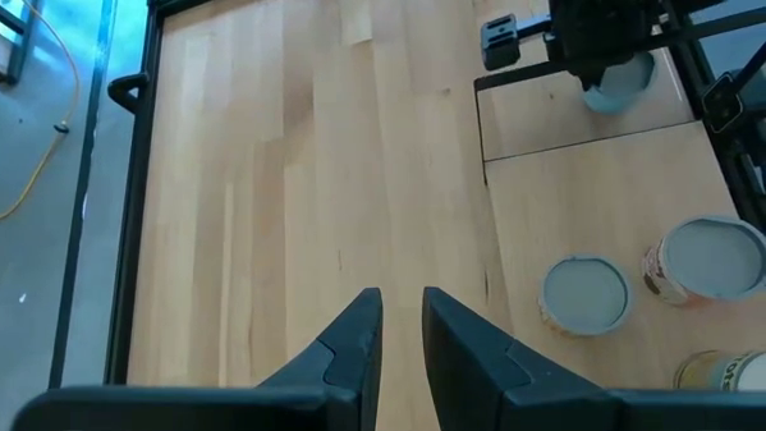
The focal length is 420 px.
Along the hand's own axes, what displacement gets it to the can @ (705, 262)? right by 24.6 centimeters; down by 6.8 centimeters; forward by 18.3 centimeters
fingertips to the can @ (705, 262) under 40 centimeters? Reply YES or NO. YES
